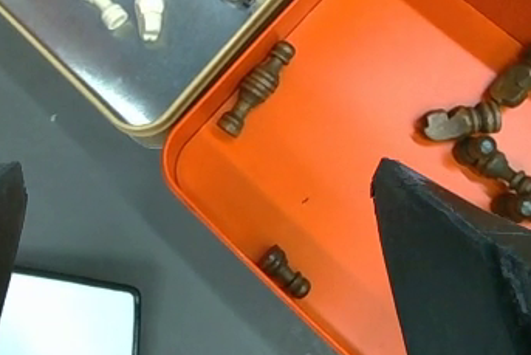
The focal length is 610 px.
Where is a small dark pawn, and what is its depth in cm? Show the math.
Location: (279, 262)
Edge pixels: (265, 253), (306, 294)
Apparent size = √((306 − 265)² + (294 − 253)²) = 58 px
Physical size ≈ 2.8 cm
Depth = focal length × physical size / apparent size = 610 × 2.8 / 58 = 29.4 cm
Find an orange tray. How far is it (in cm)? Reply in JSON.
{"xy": [403, 30], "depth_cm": 33.1}
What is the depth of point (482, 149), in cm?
29.0
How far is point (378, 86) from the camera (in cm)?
32.5
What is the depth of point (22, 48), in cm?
35.5
